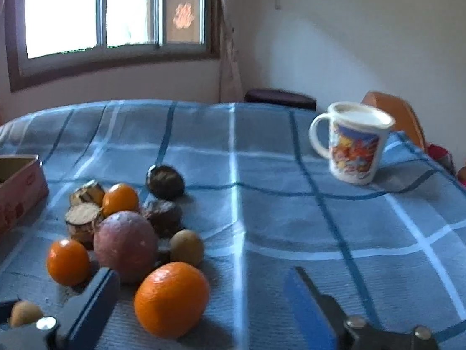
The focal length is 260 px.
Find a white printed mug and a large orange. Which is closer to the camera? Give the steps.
White printed mug: pixel (355, 142), depth ≈ 27.9 cm
Large orange: pixel (171, 306), depth ≈ 12.3 cm
Compare the depths: 12.3 < 27.9
Closer to the camera: large orange
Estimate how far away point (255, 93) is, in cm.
196.4
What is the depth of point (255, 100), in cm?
194.9
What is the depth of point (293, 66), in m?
2.102
